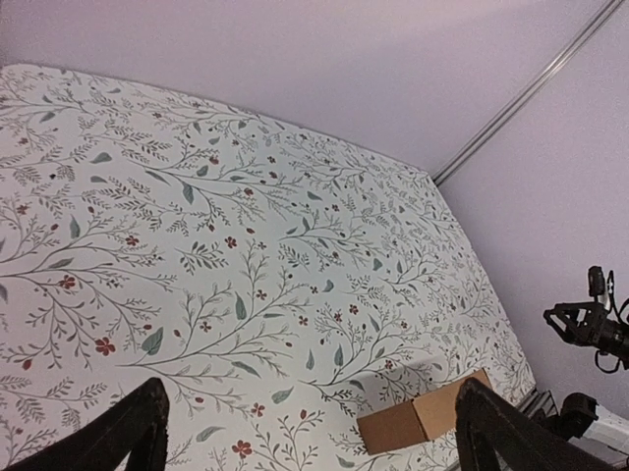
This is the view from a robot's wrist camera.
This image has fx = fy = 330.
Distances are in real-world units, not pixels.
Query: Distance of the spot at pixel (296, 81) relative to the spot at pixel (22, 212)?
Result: 53.1 cm.
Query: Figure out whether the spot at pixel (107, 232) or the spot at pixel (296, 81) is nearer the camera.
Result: The spot at pixel (107, 232).
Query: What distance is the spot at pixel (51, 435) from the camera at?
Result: 18.4 cm.
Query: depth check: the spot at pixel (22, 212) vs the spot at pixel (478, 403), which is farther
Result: The spot at pixel (22, 212).
